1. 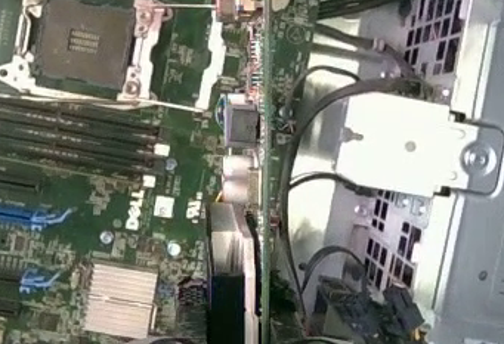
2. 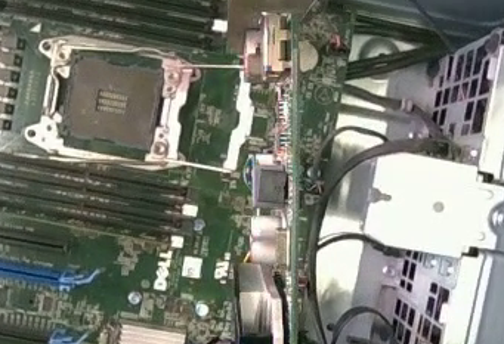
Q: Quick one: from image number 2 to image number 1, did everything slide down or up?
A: up
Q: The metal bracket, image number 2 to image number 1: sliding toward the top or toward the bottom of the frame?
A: toward the top
